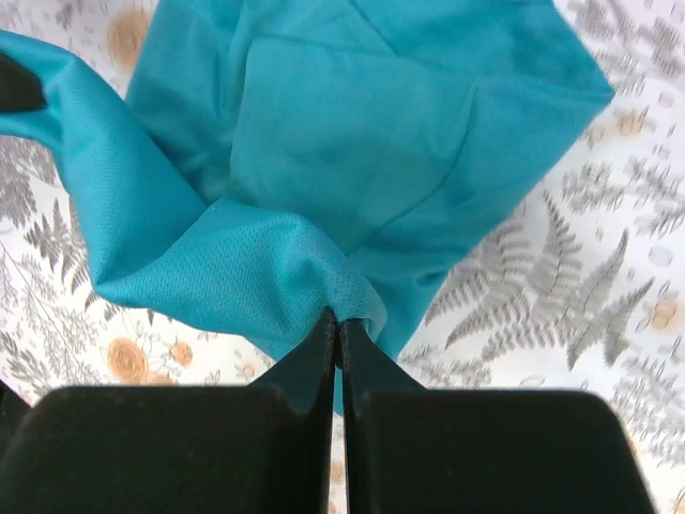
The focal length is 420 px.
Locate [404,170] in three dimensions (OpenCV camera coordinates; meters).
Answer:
(0.033, -0.049, 0.228)

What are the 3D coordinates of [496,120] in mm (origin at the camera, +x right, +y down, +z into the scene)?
(75, -69, 204)

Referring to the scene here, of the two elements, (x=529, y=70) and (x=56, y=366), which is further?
(x=56, y=366)

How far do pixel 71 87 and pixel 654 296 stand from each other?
287 mm

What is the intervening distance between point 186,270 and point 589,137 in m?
0.199

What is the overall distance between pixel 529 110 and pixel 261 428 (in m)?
0.207

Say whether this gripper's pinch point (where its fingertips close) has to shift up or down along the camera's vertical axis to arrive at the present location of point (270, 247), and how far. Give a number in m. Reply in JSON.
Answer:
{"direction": "up", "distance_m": 0.025}

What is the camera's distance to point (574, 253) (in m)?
0.218

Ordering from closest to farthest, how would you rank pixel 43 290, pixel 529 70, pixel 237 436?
pixel 237 436 → pixel 529 70 → pixel 43 290

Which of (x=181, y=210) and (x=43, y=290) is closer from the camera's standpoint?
(x=181, y=210)

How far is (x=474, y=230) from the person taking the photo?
0.221 meters

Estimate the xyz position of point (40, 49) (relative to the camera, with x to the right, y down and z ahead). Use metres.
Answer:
(-0.121, -0.085, 0.167)

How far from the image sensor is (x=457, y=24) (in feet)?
0.693

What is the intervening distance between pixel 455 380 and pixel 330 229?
117mm

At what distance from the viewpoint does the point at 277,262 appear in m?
0.167

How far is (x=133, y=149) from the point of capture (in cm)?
18.4

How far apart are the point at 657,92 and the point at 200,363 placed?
0.318m

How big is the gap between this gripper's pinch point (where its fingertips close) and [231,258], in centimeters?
5.1

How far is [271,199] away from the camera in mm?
256

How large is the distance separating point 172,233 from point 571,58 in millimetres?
205

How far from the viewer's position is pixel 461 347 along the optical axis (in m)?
0.246

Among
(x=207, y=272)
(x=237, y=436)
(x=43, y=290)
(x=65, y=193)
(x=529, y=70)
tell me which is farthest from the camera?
(x=43, y=290)

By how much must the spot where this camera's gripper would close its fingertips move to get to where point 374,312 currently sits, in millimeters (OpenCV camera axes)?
(13, -1, 2)

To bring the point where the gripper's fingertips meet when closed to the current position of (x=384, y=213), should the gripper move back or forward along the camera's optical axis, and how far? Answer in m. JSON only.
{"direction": "forward", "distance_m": 0.085}

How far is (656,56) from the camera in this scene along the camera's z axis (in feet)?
0.630

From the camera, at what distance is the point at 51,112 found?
17.7 centimetres

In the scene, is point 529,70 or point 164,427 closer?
point 164,427
